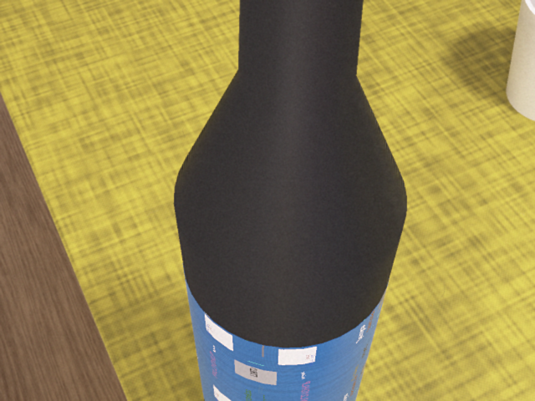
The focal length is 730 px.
Range to pixel (x=354, y=381)? Tell me briefly. -> Roughly 29.9 cm.
Pixel (x=200, y=327) closer than 42 cm to the lens? -> Yes.
Depth estimate for pixel (x=309, y=97), please. Tell me briefly. -> Approximately 18.2 cm.
Which object has the greater depth, pixel (x=490, y=142) or pixel (x=347, y=7)? Answer in a sentence. -> It would be pixel (x=490, y=142).
I'd like the distance from the camera to pixel (x=389, y=267). Tell me briefly. -> 23.7 cm or so.
